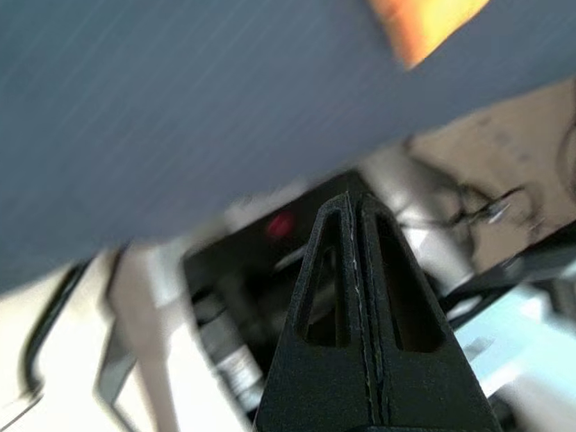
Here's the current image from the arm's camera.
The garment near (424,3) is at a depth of 20.2 cm.
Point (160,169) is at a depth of 18.9 cm.
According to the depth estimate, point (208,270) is 57.9 cm from the camera.
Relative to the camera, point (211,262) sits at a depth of 57.7 cm.
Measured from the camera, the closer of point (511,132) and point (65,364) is point (65,364).
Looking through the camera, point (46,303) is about 77.5 cm away.
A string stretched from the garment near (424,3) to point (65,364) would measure 84.4 cm.
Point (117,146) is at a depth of 17.5 cm.
